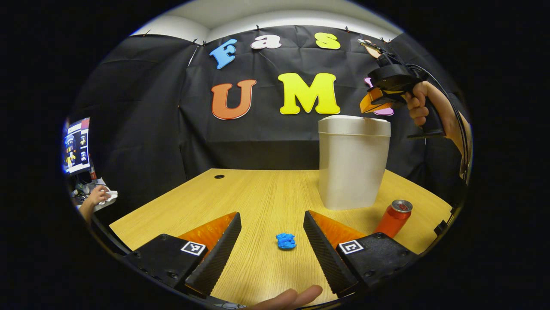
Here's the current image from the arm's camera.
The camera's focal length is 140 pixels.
Operator: What distance is the spot at pixel [273, 61] from the camera at? Reply in plain English.
Robot: Close to 0.648 meters.
Operator: Depth ordering question: the spot at pixel [244, 176] in front of the spot at pixel [194, 232] relative to the camera?
Robot: No.
Operator: Work out whether the spot at pixel [279, 240] or the spot at pixel [239, 176] is the more distant one. Reply in plain English.
Robot: The spot at pixel [239, 176] is more distant.
Operator: Work out how far the spot at pixel [184, 194] is from the spot at pixel [239, 176]. Reply in plain English.
Robot: ~0.271 meters
